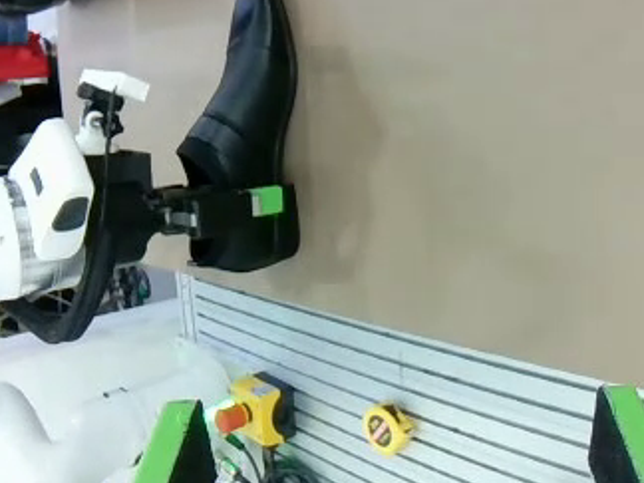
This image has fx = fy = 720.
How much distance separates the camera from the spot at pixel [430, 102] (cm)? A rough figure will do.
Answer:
52 centimetres
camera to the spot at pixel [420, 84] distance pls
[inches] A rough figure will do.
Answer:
21 inches
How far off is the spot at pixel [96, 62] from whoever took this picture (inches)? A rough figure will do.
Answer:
39 inches
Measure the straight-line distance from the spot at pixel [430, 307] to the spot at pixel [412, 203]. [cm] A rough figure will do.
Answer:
8 centimetres
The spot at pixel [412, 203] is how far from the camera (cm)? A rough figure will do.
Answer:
56 centimetres
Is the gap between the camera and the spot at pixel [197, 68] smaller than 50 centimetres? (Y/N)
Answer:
N
